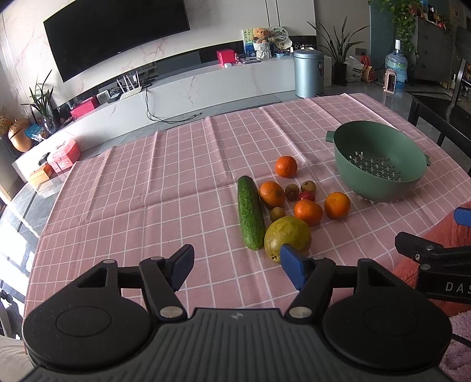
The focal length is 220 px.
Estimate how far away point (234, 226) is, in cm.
36.5
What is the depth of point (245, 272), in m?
0.305
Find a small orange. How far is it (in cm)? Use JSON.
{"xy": [336, 206], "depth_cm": 32.2}
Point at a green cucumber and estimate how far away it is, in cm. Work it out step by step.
Location: (250, 217)
Edge pixels: (239, 214), (261, 211)
Span in the image = √((261 - 239)² + (214 - 211)²) = 22 px
Physical span ≈ 3.6 cm
Distance = focal length × physical span / span in the image = 220 × 3.6 / 22 = 36.0 cm
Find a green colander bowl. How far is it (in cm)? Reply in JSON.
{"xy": [378, 161], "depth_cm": 41.6}
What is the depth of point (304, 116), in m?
0.597
